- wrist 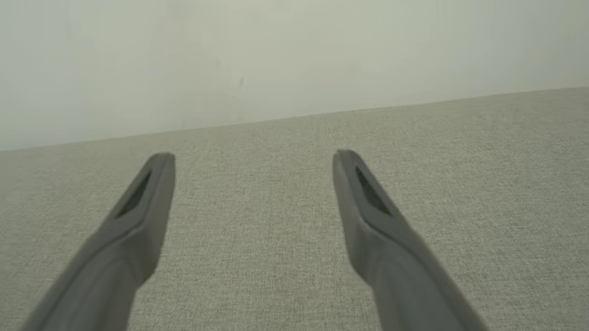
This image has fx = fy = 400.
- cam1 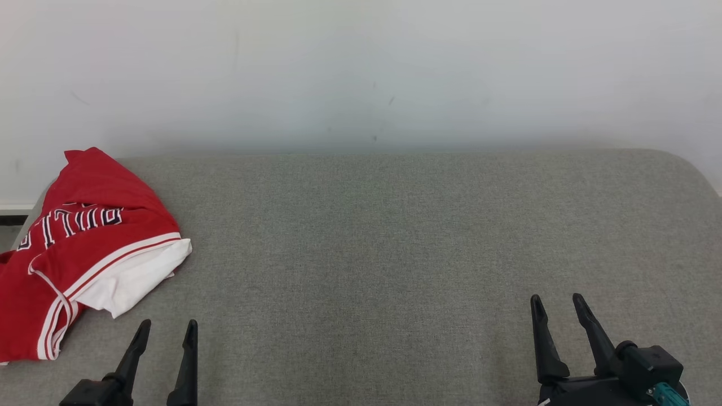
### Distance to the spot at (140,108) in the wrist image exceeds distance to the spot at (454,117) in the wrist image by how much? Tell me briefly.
25.7cm, approximately.

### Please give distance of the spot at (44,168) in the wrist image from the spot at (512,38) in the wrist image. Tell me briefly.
Looks like 65.7cm.

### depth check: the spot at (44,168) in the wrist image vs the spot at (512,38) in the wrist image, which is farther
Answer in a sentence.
The more distant is the spot at (512,38) in the wrist image.

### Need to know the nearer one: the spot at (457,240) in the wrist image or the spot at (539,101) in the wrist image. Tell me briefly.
the spot at (457,240) in the wrist image

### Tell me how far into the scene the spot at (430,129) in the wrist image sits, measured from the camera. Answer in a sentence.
It's about 39.8cm away.

